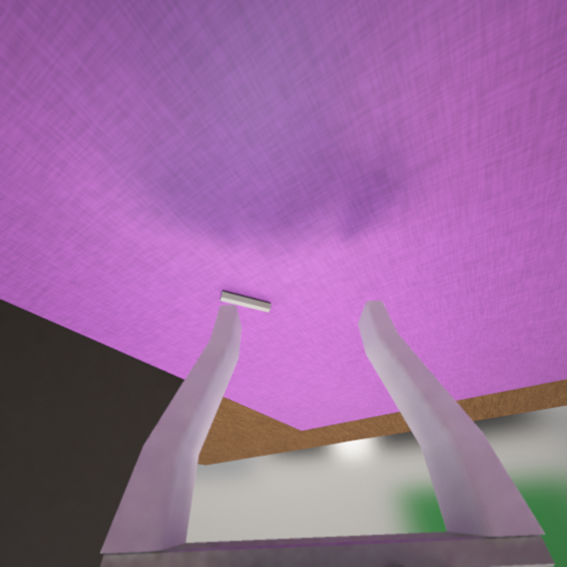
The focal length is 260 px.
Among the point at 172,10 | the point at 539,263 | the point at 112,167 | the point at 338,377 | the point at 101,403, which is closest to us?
the point at 172,10

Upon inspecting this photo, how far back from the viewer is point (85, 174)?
0.415ft

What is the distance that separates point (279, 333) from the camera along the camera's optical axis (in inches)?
9.35

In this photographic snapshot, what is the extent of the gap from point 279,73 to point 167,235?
0.332ft

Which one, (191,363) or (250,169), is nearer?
(250,169)

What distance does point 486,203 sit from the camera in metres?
0.146

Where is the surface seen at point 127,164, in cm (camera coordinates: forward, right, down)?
(12.4, -7.5, -5.7)

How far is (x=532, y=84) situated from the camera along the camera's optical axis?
106 mm

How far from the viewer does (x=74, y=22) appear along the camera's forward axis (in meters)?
0.089

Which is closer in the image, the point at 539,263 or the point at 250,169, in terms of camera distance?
the point at 250,169

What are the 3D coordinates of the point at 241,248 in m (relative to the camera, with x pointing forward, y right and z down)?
(0.163, -0.026, -0.022)

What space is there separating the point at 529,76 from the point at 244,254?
0.153 meters

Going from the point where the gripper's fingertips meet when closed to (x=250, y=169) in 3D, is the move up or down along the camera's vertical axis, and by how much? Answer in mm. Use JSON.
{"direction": "up", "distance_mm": 72}

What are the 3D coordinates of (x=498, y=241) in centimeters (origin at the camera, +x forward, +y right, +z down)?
(16.7, 13.8, -2.7)

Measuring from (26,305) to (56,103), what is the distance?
0.163 m

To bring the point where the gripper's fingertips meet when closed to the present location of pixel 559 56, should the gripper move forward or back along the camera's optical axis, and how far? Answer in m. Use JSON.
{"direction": "back", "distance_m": 0.030}

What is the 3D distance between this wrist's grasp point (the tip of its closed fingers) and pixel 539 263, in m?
0.182

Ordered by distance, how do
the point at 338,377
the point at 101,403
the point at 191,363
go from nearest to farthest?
the point at 191,363 < the point at 338,377 < the point at 101,403

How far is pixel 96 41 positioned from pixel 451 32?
127mm

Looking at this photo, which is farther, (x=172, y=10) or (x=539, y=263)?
(x=539, y=263)

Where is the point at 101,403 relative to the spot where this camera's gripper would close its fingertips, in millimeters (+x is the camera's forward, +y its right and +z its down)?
(409, -386, 233)

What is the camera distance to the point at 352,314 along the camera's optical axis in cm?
21.9

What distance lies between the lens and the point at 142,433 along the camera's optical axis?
1.920 ft

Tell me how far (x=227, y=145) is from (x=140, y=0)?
5.0cm

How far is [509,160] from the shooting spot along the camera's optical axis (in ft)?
0.422

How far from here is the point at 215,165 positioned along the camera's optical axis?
0.411ft

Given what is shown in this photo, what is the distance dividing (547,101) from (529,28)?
33mm
